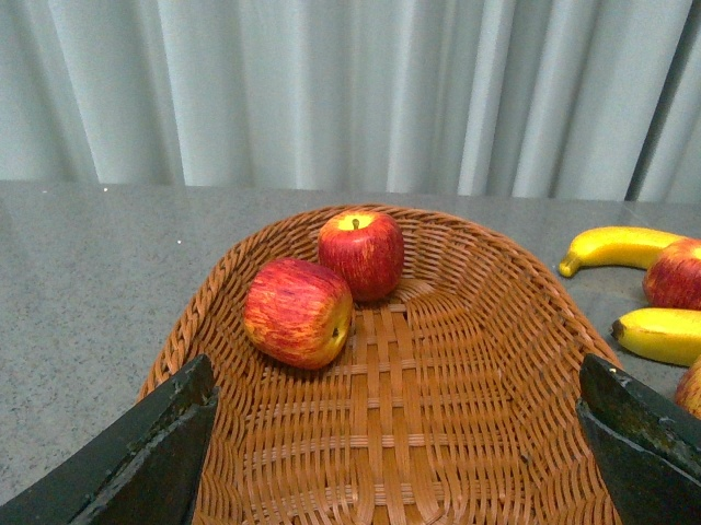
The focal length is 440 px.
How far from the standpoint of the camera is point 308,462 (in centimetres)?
23.6

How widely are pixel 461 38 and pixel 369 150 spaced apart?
0.607 ft

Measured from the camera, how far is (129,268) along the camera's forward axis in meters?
0.430

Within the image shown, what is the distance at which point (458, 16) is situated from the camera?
544mm

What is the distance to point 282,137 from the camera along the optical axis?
61.5 centimetres

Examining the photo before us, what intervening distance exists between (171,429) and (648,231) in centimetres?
50.1

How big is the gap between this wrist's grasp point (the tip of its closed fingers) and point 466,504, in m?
0.158

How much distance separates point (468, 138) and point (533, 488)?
47.9 cm

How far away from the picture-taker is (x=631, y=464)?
8.0 cm

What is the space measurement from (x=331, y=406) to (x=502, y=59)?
1.584 feet

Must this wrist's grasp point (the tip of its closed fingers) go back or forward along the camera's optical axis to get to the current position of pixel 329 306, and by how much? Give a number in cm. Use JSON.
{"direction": "forward", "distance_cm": 16.4}

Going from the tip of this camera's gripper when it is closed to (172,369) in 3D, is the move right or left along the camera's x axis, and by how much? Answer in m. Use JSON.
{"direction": "left", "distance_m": 0.098}

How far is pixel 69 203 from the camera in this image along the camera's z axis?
572 mm

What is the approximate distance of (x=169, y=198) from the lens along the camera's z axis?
1.945ft

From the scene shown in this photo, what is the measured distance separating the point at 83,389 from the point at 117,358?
3.2 centimetres

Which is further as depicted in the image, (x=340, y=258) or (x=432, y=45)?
(x=432, y=45)

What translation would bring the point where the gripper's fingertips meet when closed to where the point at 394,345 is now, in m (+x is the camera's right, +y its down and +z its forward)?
(0.024, 0.034, 0.218)

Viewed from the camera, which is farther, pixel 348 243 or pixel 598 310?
pixel 598 310

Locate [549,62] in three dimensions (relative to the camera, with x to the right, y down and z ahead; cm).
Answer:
(24.9, -25.8, 54.3)

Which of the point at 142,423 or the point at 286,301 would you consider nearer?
the point at 142,423

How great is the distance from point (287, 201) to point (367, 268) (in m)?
0.305

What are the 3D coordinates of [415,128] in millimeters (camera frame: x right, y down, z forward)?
(89, -191, 595)

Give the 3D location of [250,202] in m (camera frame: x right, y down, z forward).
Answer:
(-0.134, -0.089, 0.587)

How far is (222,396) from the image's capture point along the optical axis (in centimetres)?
24.7

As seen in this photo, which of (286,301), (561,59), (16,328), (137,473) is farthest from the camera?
(561,59)

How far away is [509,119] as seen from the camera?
0.600 m

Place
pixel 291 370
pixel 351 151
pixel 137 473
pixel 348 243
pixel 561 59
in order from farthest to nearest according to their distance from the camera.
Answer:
pixel 351 151 → pixel 561 59 → pixel 348 243 → pixel 291 370 → pixel 137 473
